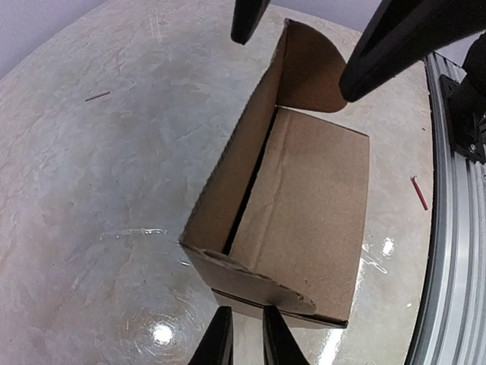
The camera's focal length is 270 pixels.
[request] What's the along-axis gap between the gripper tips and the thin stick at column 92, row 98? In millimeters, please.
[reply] 256
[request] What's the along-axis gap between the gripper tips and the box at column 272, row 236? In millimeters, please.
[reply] 26
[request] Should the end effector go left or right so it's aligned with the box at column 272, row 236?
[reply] right
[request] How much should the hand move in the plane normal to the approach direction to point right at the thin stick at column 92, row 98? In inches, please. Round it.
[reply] 8 to the left and 2 up
